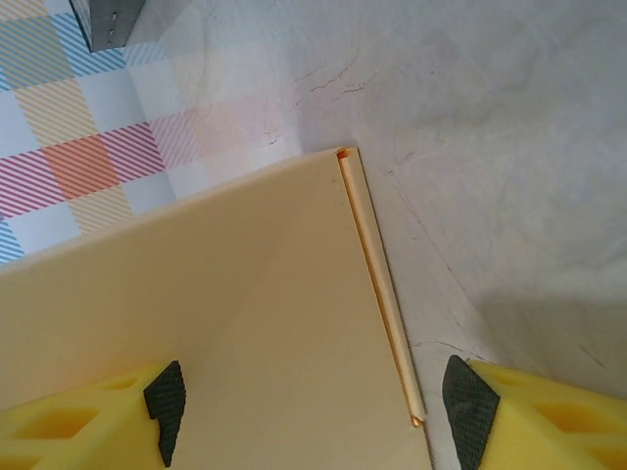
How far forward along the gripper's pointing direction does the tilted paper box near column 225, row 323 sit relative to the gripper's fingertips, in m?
0.017 m

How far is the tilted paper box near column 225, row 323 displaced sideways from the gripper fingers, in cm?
2.4 cm to the left

